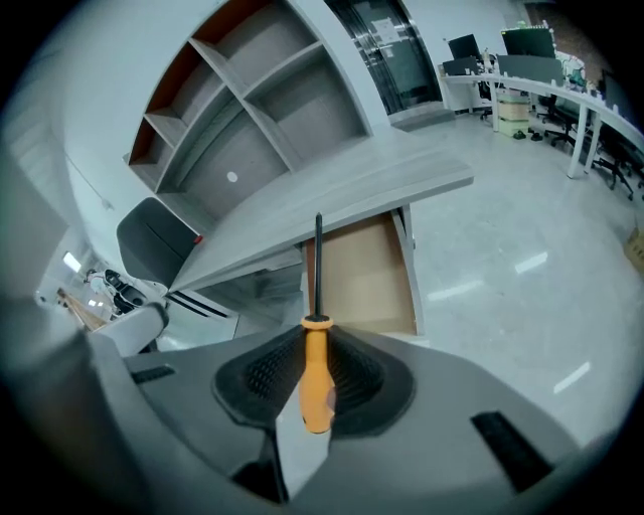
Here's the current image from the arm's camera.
Range to the black shaft located at x=318, y=264? Use centimeters. A rough figure will do.
Answer:
12 cm
camera to the open wooden drawer located at x=358, y=275 distance pls
Use centimeters. A rough figure will do.
Answer:
30 cm
How much distance separates the camera from the orange handle located at x=314, y=378? Use centimeters. A rough figure will do.
Answer:
10 cm
I need to know if pixel x=441, y=197 is closer than 170 cm to the camera.
Answer:
yes
